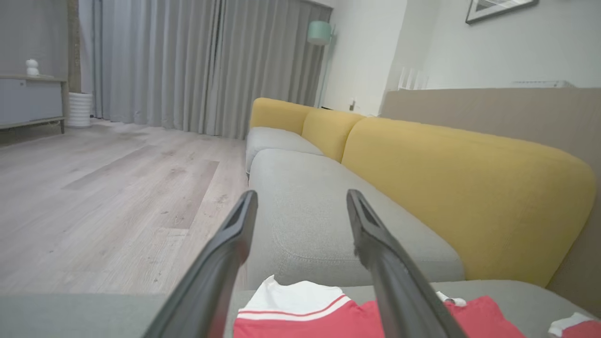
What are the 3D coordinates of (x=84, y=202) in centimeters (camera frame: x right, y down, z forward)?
(-106.6, 11.6, 109.7)

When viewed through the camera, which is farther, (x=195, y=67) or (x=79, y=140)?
(x=195, y=67)

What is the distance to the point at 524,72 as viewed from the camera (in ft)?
3.437

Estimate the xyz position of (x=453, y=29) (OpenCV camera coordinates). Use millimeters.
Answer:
(1032, -1003, 1487)

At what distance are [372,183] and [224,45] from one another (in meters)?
2.974

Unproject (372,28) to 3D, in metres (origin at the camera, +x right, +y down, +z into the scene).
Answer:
(0.656, -1.367, 2.045)

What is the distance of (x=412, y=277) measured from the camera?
64 mm

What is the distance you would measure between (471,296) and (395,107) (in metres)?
1.443

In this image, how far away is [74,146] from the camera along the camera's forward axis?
1798mm

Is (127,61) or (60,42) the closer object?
(60,42)

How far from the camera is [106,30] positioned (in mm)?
2711

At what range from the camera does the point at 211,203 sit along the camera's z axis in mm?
1360

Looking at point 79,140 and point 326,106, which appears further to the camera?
point 326,106

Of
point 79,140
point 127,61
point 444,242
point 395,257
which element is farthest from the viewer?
point 127,61

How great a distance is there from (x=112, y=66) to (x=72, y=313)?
12.189 ft

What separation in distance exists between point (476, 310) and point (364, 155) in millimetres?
1037

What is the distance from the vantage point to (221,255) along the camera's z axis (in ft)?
0.237

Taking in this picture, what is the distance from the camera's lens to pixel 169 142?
98.56 inches

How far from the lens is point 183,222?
3.632ft

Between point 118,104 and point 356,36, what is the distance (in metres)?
3.119

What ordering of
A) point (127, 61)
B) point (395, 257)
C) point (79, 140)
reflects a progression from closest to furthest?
point (395, 257) → point (79, 140) → point (127, 61)

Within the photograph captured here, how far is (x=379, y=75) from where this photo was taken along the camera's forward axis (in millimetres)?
1852

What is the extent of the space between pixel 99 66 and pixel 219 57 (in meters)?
1.503
